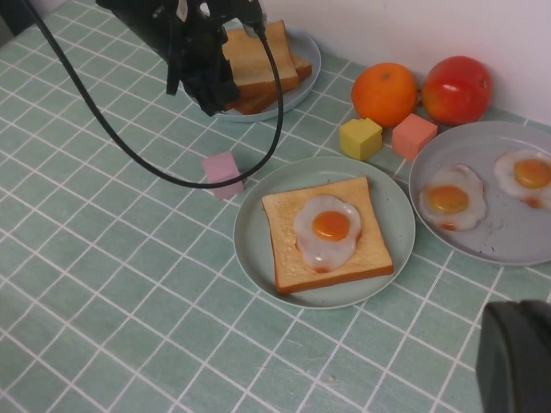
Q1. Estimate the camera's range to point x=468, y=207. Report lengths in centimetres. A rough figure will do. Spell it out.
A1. fifty-three centimetres

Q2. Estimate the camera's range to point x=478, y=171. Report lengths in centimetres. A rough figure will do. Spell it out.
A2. fifty-six centimetres

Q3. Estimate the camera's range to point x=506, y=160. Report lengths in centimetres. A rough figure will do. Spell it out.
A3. fifty-six centimetres

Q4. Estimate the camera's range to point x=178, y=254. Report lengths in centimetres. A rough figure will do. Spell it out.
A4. fifty-seven centimetres

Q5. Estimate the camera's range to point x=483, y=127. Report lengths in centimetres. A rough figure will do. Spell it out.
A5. fifty-eight centimetres

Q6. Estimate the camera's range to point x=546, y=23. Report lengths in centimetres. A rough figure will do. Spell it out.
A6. fifty centimetres

